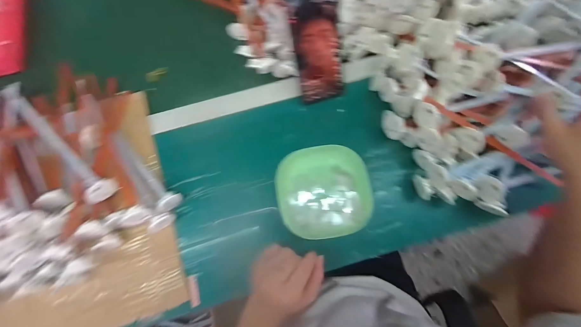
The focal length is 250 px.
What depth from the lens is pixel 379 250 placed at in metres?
0.397

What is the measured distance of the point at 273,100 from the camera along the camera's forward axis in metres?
0.500

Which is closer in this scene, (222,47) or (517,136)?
(517,136)

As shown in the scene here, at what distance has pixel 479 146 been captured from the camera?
35.4cm

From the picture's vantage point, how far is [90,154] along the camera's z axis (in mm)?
411

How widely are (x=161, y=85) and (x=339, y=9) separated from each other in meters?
0.415

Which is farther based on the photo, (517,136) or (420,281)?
(420,281)

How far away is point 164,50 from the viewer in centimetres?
56.4

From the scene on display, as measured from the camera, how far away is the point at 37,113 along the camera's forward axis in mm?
435

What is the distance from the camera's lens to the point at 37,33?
0.494m

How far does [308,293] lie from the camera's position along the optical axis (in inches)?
13.56

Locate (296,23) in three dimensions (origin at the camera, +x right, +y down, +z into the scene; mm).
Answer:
(9, -209, 377)

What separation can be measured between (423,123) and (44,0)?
2.505 feet

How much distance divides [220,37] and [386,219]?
54.6 cm

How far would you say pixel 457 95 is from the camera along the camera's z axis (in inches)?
14.89

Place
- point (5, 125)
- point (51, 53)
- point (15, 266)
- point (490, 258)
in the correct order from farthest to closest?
point (490, 258), point (51, 53), point (5, 125), point (15, 266)

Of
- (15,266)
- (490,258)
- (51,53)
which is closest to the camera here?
(15,266)

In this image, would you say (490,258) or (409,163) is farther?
(490,258)

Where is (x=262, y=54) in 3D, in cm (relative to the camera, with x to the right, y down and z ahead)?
(-5.2, -19.9, 46.1)

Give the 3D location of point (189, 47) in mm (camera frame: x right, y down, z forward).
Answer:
(-236, -271, 587)

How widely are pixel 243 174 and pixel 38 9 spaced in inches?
20.81

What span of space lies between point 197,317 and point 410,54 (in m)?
1.076

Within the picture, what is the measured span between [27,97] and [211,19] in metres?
0.388
